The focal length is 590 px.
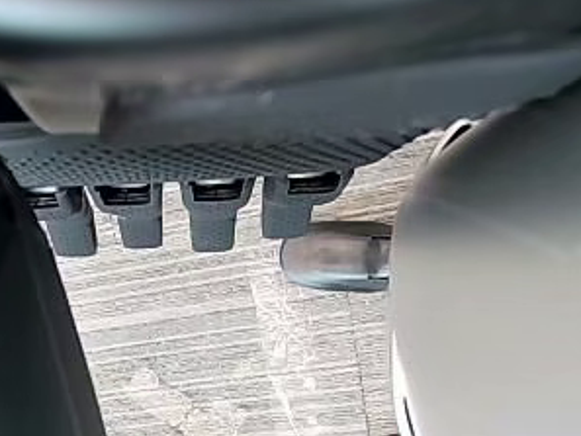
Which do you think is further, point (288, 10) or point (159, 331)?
point (159, 331)

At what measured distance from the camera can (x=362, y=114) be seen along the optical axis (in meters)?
0.07

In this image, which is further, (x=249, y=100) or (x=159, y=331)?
(x=159, y=331)

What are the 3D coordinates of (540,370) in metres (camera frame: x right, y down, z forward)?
(0.028, 0.018, 0.073)

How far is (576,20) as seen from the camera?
61 mm

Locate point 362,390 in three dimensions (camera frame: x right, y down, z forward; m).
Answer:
(0.076, 0.179, 0.618)

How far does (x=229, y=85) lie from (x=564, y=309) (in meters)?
0.04

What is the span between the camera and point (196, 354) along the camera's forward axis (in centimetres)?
61.3

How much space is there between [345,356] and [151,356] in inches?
8.03

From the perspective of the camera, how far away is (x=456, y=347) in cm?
8.3

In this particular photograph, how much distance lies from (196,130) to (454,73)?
2.7 centimetres

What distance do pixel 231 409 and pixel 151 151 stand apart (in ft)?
1.89

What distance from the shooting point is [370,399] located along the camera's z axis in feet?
2.03

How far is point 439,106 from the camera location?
0.07 metres

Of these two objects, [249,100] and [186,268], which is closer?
[249,100]

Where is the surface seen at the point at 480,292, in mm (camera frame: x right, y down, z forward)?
(23, 10, 78)

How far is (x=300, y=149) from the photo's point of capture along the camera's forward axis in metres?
0.09

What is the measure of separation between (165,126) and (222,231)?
61 mm

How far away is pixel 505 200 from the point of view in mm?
76

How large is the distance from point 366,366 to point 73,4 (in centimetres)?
60.4

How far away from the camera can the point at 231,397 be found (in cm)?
61.1
